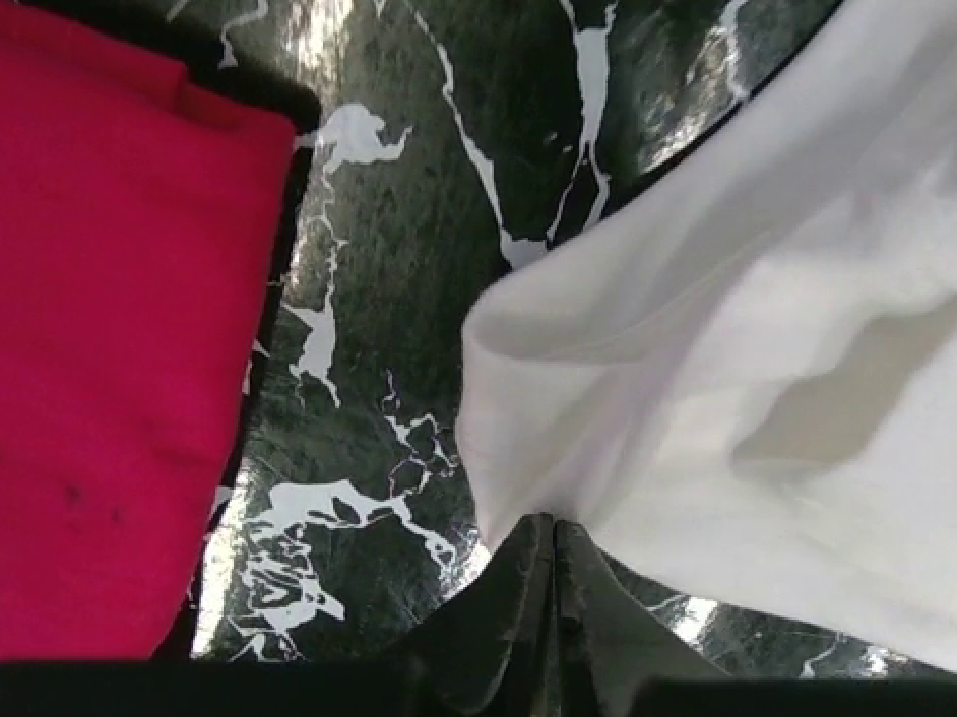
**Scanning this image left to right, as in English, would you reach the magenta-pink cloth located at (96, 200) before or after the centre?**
Before.

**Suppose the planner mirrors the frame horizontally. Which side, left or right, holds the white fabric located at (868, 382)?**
Left.

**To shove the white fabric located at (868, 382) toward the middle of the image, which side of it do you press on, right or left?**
Right.

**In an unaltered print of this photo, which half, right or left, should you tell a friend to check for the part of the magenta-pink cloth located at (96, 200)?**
Left.

